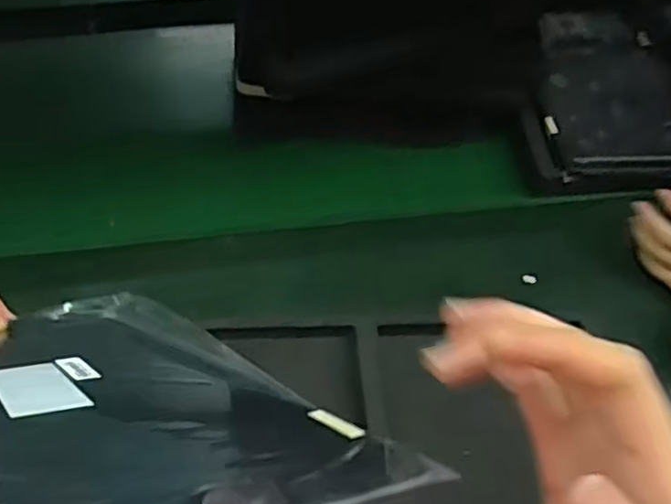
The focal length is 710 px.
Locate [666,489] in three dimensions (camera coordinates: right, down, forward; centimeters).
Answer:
(9.8, 7.2, 22.4)

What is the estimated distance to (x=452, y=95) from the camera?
778 mm

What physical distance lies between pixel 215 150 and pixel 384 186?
0.192 metres

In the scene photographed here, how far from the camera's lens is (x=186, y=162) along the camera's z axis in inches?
31.20

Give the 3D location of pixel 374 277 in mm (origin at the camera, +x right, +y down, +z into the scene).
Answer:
(36, 27, 731)

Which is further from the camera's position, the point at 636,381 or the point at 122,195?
the point at 122,195

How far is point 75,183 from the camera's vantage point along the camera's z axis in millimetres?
756

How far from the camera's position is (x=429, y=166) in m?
0.788

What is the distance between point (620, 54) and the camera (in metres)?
0.946

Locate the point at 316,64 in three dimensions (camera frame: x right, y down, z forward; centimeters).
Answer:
(-2.4, -19.9, 77.7)

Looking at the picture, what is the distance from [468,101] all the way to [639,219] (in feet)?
0.670

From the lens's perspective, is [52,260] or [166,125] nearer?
[52,260]

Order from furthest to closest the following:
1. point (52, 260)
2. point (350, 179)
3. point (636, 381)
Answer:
point (350, 179), point (52, 260), point (636, 381)

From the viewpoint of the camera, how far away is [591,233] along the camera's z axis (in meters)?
0.766

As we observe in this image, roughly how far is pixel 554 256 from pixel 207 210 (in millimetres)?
366

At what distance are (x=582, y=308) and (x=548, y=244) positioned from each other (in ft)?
0.237

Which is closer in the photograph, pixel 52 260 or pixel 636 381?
pixel 636 381

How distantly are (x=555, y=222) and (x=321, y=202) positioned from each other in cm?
24.2

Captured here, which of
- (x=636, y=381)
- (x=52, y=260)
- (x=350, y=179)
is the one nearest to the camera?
(x=636, y=381)

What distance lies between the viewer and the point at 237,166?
79.7cm

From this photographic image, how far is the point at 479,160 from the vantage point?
0.782 m

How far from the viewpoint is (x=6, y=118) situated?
774 mm

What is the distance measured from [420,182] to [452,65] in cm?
12.3
